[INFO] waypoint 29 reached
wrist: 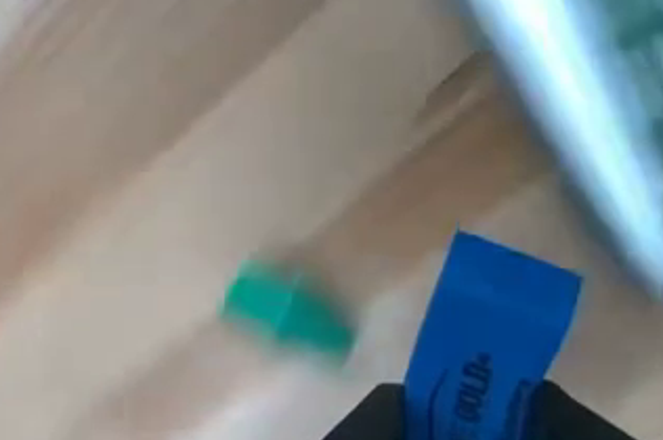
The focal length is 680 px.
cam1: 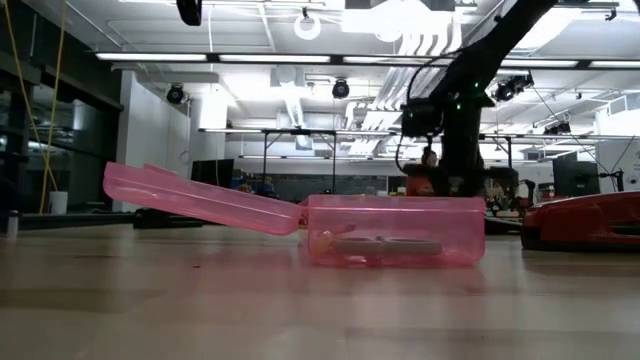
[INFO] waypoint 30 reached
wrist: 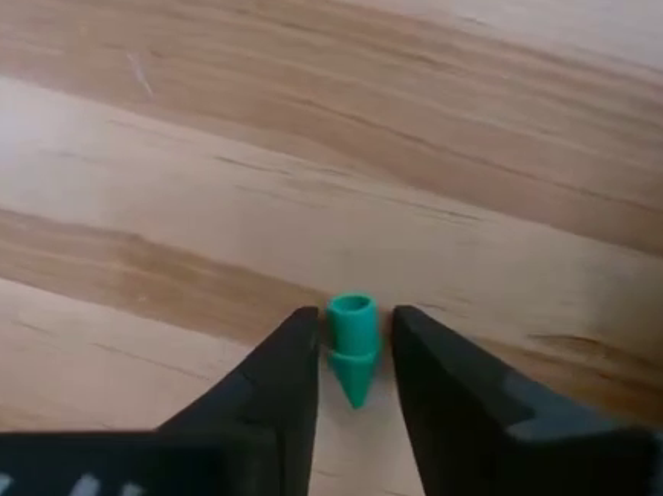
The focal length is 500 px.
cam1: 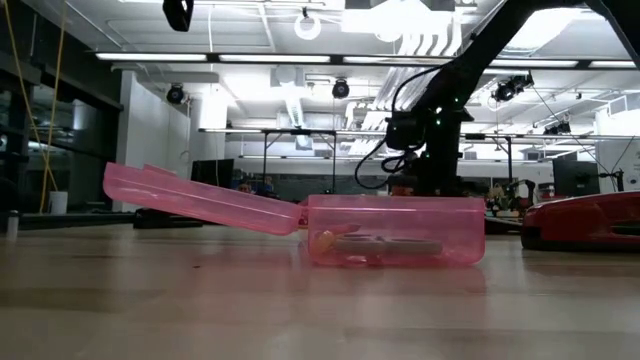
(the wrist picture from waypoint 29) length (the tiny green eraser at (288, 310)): 1.0 inches
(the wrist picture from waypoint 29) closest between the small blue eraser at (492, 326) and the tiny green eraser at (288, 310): the small blue eraser
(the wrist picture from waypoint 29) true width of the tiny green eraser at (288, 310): 0.5 inches
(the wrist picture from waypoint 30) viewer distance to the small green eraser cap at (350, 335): 3.9 inches
